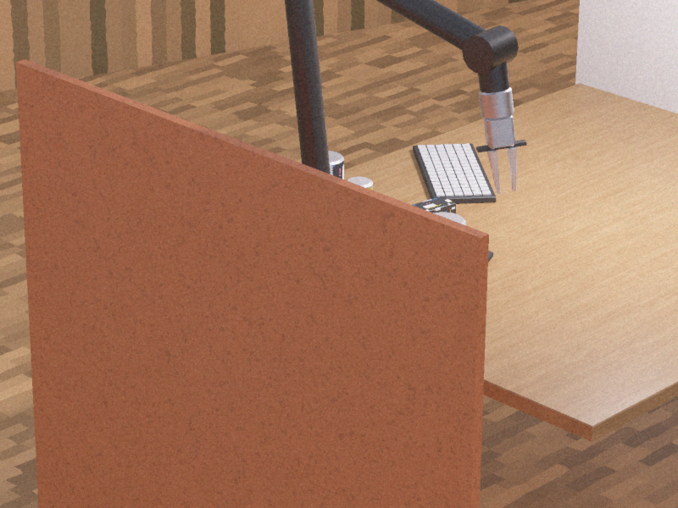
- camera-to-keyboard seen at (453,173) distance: 4.88 meters
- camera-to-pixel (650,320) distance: 4.27 meters
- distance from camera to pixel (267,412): 3.99 meters
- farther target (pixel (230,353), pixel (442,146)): Pixel (442,146)
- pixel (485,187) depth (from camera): 4.81 meters
